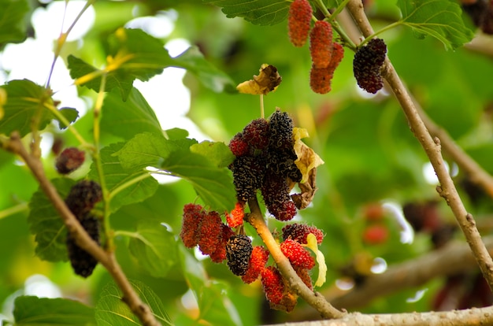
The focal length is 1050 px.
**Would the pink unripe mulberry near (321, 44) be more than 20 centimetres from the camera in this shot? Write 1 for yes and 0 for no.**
1

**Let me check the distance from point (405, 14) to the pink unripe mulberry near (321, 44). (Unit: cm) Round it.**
About 7 centimetres, straight-line.

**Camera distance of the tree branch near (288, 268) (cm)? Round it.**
Depth: 47 centimetres.

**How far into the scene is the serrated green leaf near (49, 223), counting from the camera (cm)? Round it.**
Roughly 51 centimetres.

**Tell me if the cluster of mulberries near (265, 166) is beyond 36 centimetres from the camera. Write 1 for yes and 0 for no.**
1

